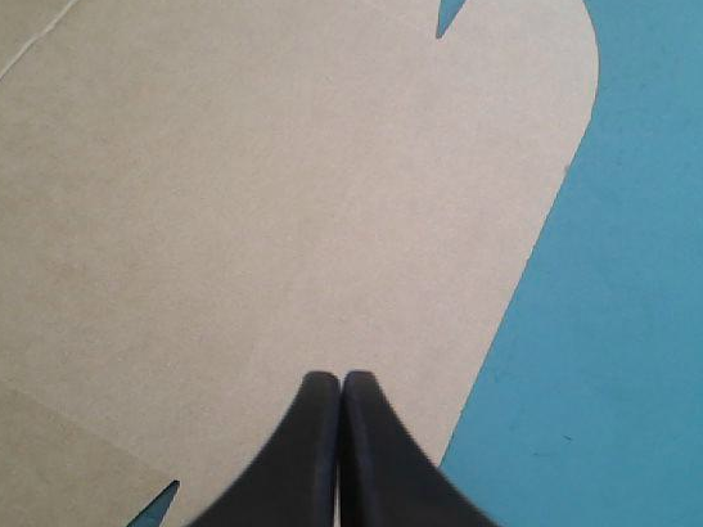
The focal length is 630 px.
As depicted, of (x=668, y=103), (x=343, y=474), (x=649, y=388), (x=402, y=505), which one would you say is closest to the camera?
(x=402, y=505)

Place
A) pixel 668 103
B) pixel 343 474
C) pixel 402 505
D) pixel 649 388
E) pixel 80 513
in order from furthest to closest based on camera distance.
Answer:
1. pixel 668 103
2. pixel 649 388
3. pixel 80 513
4. pixel 343 474
5. pixel 402 505

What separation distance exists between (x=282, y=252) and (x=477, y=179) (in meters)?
0.12

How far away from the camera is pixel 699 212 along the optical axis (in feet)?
1.20

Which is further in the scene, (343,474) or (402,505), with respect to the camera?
(343,474)

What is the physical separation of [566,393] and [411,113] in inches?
6.60

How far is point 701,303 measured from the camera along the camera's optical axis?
0.35 m

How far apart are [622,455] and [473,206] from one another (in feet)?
0.47

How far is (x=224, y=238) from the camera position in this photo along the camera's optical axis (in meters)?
0.31

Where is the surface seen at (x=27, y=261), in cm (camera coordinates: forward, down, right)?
(29.3, -0.1, -15.1)

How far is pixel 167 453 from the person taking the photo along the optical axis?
27.9cm

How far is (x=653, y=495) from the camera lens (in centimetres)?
31.1

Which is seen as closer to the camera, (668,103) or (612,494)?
(612,494)

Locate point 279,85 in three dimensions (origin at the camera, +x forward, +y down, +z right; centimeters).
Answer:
(34.4, -9.7, -3.9)

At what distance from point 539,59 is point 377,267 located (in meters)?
0.17

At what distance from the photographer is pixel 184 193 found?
1.037 feet

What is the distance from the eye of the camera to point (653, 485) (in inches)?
12.31

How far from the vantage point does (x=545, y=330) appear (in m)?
0.33

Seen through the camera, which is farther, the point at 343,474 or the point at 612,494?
the point at 612,494

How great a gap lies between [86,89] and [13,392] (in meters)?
0.15

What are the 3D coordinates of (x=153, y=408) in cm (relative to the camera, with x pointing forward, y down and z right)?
(28.3, 6.5, -8.8)

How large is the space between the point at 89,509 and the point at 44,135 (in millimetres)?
178

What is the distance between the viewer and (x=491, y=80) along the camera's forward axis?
0.37m
